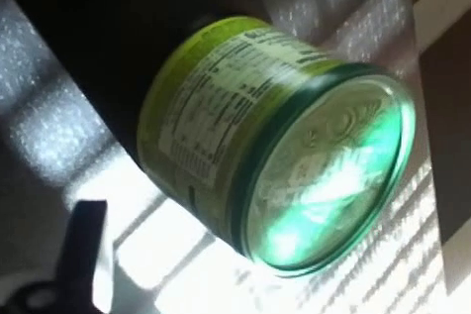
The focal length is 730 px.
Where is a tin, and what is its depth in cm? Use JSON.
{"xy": [217, 115], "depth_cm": 25.8}
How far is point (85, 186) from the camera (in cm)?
29.1
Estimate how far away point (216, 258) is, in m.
0.37
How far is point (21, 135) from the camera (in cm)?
25.9
